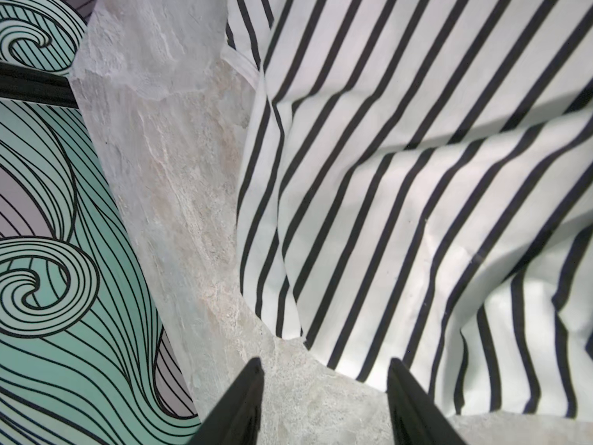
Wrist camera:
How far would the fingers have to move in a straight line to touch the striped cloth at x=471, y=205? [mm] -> 113 mm
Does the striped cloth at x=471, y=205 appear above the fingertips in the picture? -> yes
